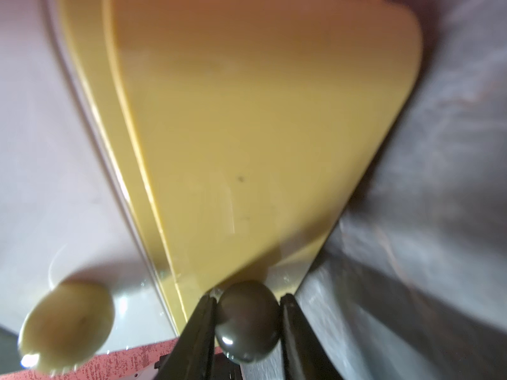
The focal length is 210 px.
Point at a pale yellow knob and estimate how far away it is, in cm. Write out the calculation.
Pixel: (67, 326)
Edges: (38, 304), (94, 353)
Span in the image = √((94 - 38)² + (353 - 304)²) = 74 px
Physical span ≈ 2.7 cm
Depth = focal length × physical span / span in the image = 210 × 2.7 / 74 = 7.7 cm
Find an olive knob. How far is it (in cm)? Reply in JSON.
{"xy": [247, 331], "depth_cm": 8.1}
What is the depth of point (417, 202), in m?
0.051
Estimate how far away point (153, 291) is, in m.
0.102
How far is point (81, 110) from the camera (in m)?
0.045
